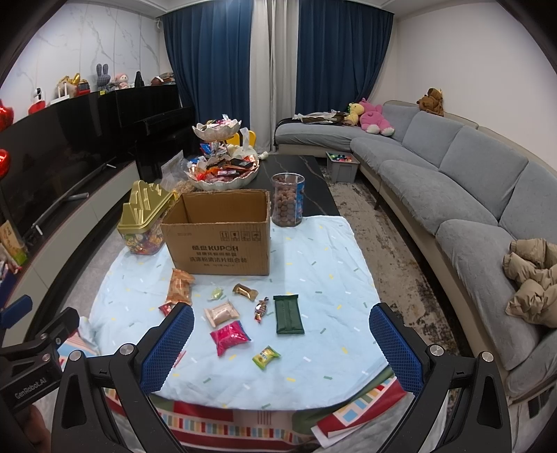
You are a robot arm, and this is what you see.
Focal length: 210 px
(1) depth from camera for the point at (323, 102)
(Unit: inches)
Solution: 92.6in
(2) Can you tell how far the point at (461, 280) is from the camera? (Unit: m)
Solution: 0.608m
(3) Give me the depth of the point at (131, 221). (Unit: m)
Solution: 0.486m
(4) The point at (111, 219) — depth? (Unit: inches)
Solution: 51.6in
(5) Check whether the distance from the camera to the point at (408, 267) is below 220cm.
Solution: yes
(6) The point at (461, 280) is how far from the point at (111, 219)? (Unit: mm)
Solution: 2194mm
